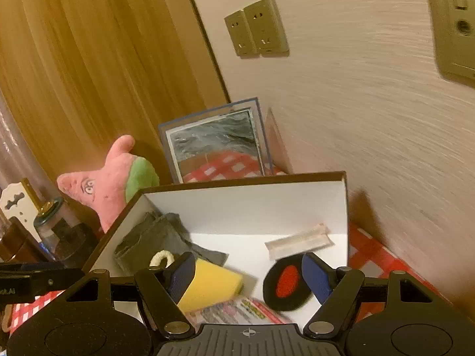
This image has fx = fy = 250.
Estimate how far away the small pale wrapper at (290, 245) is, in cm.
35.9
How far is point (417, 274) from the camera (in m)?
0.258
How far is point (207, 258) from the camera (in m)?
0.381
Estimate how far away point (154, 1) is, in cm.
38.9
